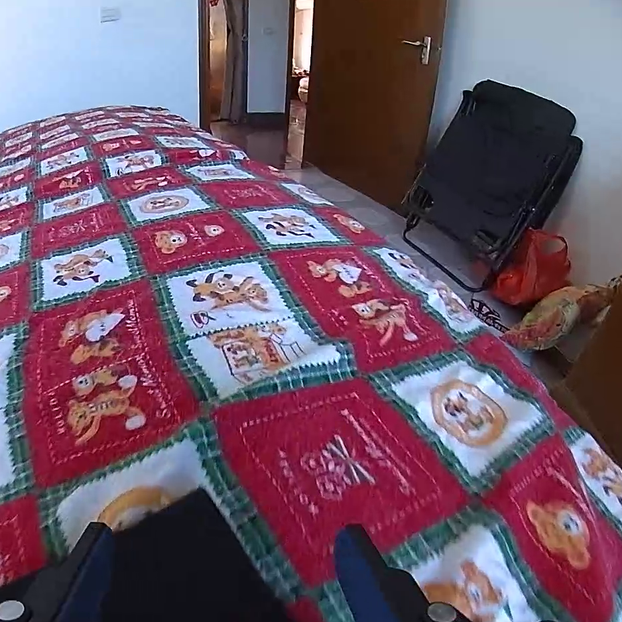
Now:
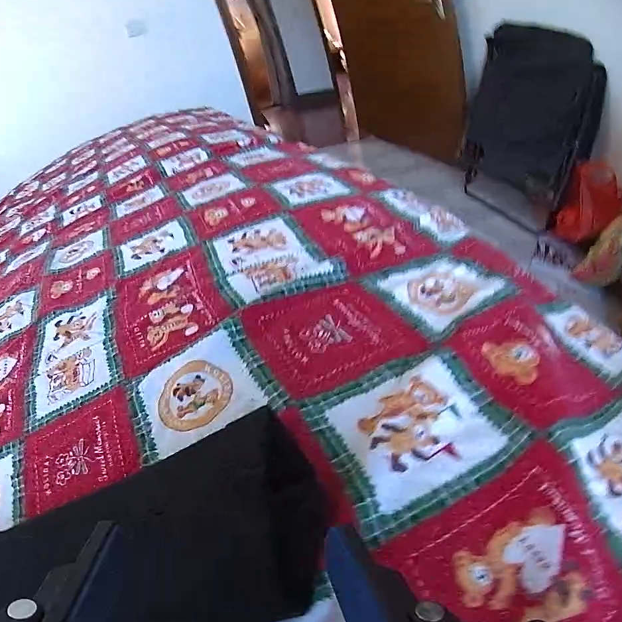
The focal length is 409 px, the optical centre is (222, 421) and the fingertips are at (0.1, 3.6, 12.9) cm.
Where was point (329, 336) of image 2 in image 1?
[344, 472]
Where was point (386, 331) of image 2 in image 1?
[416, 472]
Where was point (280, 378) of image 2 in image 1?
[283, 542]
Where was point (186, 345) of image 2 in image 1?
[130, 453]
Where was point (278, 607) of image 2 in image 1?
out of view
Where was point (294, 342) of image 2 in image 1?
[296, 475]
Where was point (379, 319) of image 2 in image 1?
[404, 450]
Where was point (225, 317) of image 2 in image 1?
[190, 415]
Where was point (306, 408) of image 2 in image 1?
[325, 602]
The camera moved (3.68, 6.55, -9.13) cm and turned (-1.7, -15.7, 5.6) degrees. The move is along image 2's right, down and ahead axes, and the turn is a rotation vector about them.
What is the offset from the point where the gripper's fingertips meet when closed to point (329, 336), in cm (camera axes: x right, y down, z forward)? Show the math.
Match in image 1: (344, 472)
Lens distortion: small
Without the rotation = (344, 472) rotated by (1.7, 15.7, -5.6) degrees = (485, 446)
Parallax in x = 485 − 329 = 156 px
Pixels from centre = 485 − 222 = 263 px
Depth = (focal length × move right − pixels from centre × move ahead) ÷ parallax = (409 × 3.68 − 263 × (-9.13)) ÷ 156 = (1505.12 − (-2401.19)) ÷ 156 = 3906.31 ÷ 156 = 25.0 cm
Right of the camera ≈ 6.8 cm
Down from the camera ≈ -5.4 cm
From the fingertips = (right, down, depth) − fingertips = (6.8, -5.4, 25.0) − (0.1, 3.6, 12.9) = (6.7, -9.0, 12.1) cm
Would closing now pinch that exact spot? no
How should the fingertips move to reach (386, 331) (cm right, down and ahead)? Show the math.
Match in image 1: (416, 472)
Lens distortion: noticeable, but triangulation still works here
Without the rotation = (416, 472) rotated by (1.7, 15.7, -5.6) degrees = (582, 439)
Parallax in x = 582 − 386 = 196 px
Pixels from centre = 582 − 222 = 360 px
Depth = (focal length × move right − pixels from centre × move ahead) ÷ parallax = (409 × 3.68 − 360 × (-9.13)) ÷ 196 = (1505.12 − (-3286.8)) ÷ 196 = 4791.92 ÷ 196 = 24.4 cm
Right of the camera ≈ 10.6 cm
Down from the camera ≈ -5.8 cm
From the fingertips = (right, down, depth) − fingertips = (10.6, -5.8, 24.4) − (0.1, 3.6, 12.9) = (10.5, -9.4, 11.5) cm
Would closing now pinch that exact spot? no
